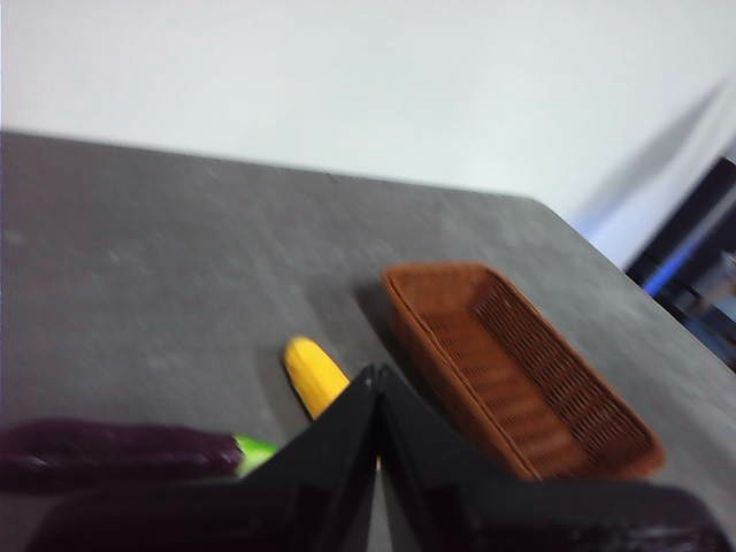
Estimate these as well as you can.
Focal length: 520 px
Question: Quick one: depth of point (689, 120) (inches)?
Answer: 48 inches.

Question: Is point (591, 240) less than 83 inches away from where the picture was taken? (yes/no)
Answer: Yes.

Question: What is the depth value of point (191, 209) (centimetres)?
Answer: 61 centimetres.

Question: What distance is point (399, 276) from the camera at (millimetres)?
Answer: 575 millimetres.

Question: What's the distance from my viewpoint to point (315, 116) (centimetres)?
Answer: 75 centimetres.

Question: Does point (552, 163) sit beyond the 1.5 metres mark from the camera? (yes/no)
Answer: No.

